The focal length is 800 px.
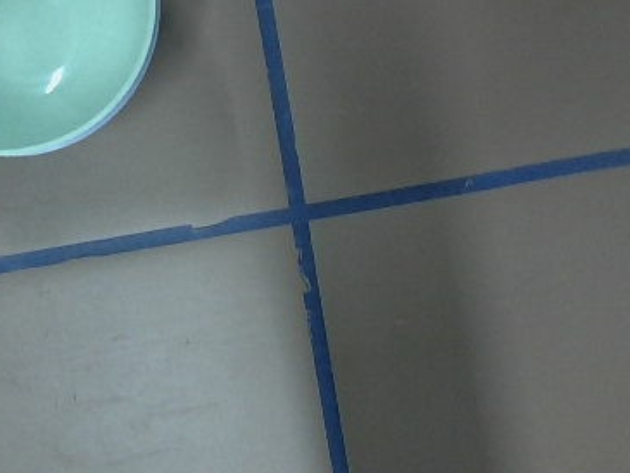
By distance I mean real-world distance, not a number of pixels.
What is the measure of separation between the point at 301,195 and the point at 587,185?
6.69 inches

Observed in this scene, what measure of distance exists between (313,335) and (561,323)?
150 mm

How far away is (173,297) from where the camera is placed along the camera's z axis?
0.48 metres

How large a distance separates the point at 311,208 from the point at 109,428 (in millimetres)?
183

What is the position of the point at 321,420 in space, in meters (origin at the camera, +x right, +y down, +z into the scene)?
(0.004, 0.112, 0.492)

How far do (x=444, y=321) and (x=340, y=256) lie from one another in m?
0.07

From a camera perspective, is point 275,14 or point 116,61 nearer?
point 116,61

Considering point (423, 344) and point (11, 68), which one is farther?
point (423, 344)

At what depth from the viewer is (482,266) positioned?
1.602 ft

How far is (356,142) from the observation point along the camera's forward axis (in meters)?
0.48

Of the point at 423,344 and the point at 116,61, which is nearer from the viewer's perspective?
the point at 116,61

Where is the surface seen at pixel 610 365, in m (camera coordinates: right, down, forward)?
(0.178, 0.078, 0.499)

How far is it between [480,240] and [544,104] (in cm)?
8.8

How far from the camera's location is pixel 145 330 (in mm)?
479

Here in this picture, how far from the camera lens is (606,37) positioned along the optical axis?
0.48 m

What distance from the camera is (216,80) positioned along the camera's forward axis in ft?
1.53

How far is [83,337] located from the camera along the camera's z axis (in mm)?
477

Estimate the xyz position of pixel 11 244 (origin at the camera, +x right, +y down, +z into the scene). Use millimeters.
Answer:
(-182, 5, 469)

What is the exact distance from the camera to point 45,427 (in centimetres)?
48.2

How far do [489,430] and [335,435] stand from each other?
9.4 cm

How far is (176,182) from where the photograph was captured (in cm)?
47.1
